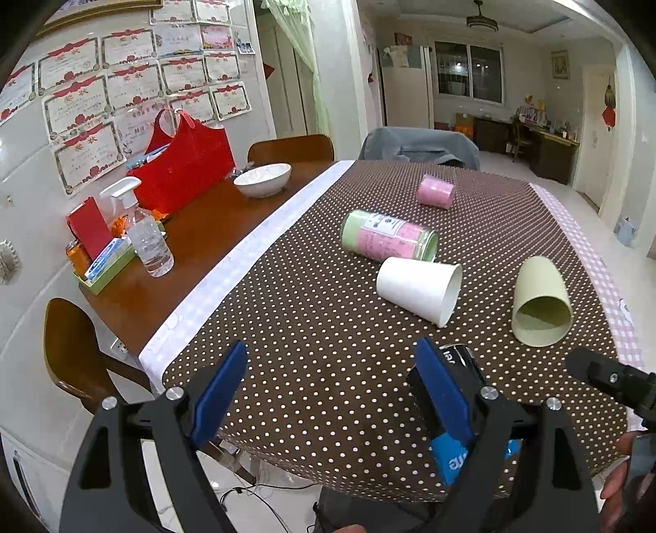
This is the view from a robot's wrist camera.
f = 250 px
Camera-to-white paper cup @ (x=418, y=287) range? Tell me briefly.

About 25.6 cm.

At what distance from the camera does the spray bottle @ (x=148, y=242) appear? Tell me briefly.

Roughly 40.4 cm from the viewpoint.

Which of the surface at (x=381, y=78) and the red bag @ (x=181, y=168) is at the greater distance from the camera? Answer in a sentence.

That would be the surface at (x=381, y=78).

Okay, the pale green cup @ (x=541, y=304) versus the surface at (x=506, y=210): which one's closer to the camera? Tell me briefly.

Looks like the pale green cup @ (x=541, y=304).

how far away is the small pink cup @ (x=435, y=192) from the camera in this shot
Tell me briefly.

Maybe 46.0 cm.

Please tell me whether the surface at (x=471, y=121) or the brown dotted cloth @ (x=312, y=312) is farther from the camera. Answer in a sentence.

The surface at (x=471, y=121) is farther.

